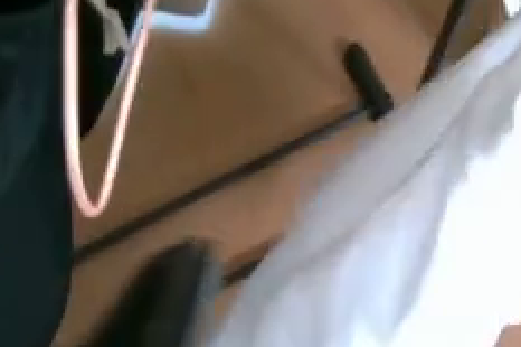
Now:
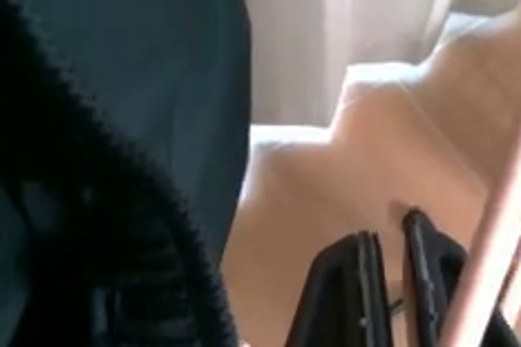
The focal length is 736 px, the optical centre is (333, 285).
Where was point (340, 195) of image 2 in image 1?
[294, 29]
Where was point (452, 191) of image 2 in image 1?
[393, 33]
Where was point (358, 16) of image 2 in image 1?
out of view
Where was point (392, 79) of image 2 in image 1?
out of view
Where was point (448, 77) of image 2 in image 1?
out of view
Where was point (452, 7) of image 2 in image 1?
out of view
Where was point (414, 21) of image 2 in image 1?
out of view
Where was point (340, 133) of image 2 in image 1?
out of view
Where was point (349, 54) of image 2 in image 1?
out of view
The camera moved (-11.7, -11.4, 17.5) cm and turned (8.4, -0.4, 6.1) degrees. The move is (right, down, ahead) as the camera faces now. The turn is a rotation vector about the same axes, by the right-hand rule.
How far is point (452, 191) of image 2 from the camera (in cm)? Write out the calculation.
Same point in image 1: (393, 33)
Lens distortion: small
With the camera's turn undone = (393, 33) rotated by (-8.4, 0.4, -6.1) degrees = (375, 143)
Parallax in x = 375 − 452 = -77 px
Pixels from centre = 375 − 333 = 42 px
Depth = (focal length × move right − pixels from centre × move ahead) / parallax = (736 × (-11.7) − 42 × 17.5) / (-77) = (-8611.2 − 735) / (-77) = -9346.2 / (-77) = 121.4 cm
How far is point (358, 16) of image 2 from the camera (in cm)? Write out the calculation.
Same point in image 1: out of view, so can't triangulate
Depth by eye ≈ 107.4 cm
